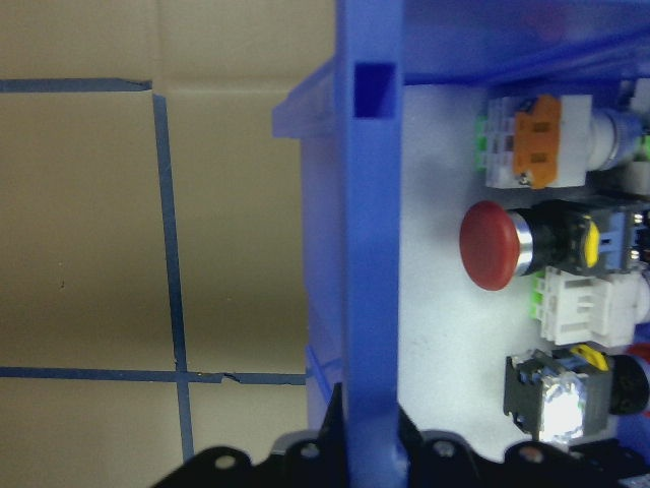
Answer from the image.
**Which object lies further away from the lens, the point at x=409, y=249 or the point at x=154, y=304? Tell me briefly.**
The point at x=154, y=304, it's more distant.

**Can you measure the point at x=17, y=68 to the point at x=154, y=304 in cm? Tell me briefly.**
Approximately 21.0 cm.

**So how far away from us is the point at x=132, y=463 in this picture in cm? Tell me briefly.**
I'd estimate 42.5 cm.

